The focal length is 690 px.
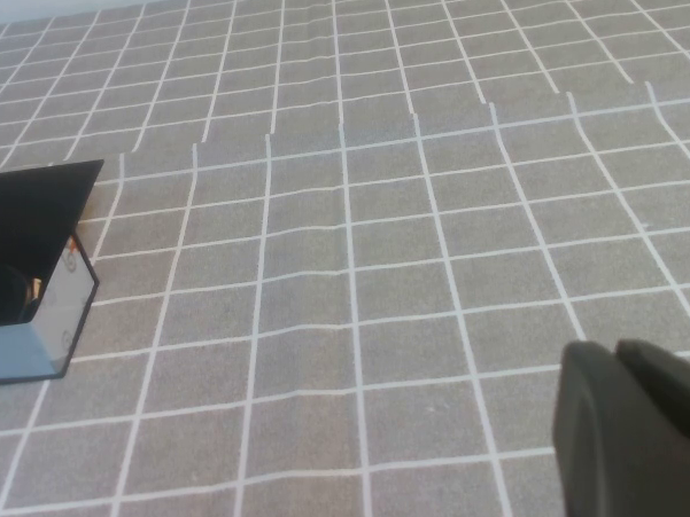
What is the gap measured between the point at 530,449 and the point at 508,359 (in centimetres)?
4.6

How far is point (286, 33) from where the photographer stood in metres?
0.61

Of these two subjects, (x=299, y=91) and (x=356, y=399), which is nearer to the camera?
(x=356, y=399)

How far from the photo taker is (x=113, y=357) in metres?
0.33

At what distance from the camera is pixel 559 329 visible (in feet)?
1.02

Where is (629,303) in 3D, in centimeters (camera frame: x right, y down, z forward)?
(13.0, 2.1, 31.9)

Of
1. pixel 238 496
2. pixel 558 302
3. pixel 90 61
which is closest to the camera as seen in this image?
pixel 238 496

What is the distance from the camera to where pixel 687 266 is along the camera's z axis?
1.093 ft

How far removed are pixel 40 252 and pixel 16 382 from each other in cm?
6.3

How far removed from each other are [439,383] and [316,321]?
70 millimetres

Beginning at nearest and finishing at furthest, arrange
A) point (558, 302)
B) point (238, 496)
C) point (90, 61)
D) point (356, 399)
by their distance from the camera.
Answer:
point (238, 496)
point (356, 399)
point (558, 302)
point (90, 61)

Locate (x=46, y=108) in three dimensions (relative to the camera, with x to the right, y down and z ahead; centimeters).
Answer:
(-23.8, -12.0, 55.4)

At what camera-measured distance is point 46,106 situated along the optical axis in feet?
1.83

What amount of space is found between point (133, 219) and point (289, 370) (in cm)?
16.6

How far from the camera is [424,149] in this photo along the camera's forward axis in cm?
44.0

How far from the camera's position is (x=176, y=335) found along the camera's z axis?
33.7cm

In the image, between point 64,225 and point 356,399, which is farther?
point 64,225

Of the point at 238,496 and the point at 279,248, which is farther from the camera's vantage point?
the point at 279,248

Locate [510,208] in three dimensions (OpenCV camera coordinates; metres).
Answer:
(0.092, -0.028, 0.384)

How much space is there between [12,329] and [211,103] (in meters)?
0.27

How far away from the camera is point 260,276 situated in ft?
1.19

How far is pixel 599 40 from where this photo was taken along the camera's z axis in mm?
530

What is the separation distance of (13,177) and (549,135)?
32.1 centimetres
